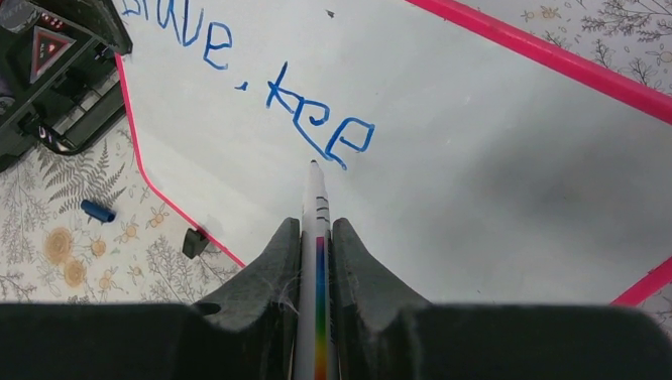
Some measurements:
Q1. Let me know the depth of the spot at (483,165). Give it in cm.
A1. The spot at (483,165) sits about 17.9cm away.

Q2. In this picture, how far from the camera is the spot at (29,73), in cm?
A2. The depth is 46.9cm.

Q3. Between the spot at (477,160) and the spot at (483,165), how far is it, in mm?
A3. 3mm or so.

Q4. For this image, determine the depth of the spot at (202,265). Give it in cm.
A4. Estimated at 42.3cm.

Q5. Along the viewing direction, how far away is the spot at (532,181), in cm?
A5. Its depth is about 17.0cm.

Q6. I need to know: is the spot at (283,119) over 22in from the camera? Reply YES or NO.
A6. NO

